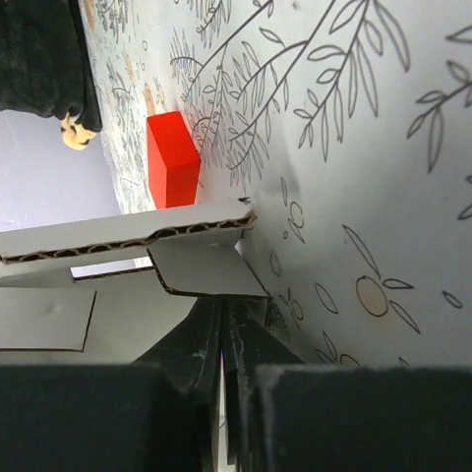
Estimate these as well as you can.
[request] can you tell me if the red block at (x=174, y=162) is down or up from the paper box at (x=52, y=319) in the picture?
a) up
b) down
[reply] a
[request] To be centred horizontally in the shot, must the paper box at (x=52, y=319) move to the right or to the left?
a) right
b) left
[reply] a
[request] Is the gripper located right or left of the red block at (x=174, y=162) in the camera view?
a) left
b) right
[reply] b
